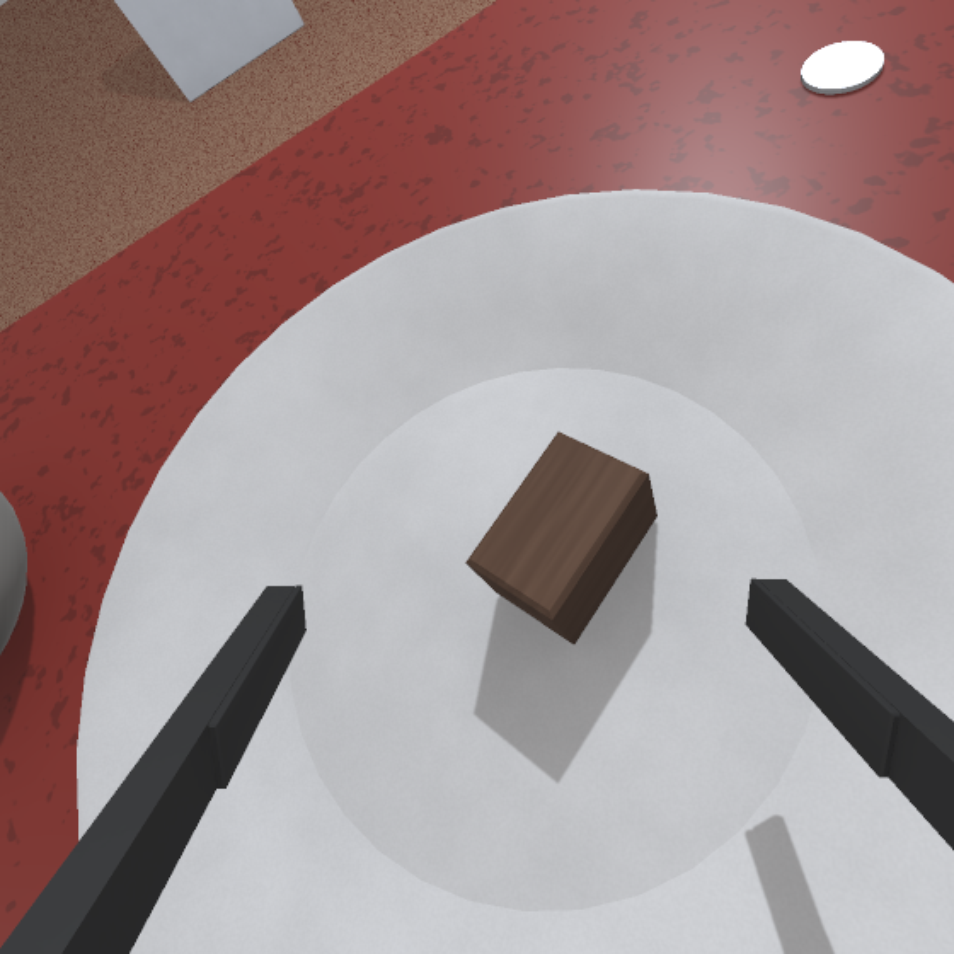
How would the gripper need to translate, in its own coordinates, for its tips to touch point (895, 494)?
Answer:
right 8.8 centimeters, up 1.3 centimeters, forward 2.9 centimeters
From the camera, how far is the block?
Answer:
14.2 centimeters
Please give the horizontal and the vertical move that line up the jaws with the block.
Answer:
right 1.1 centimeters, up 0.4 centimeters
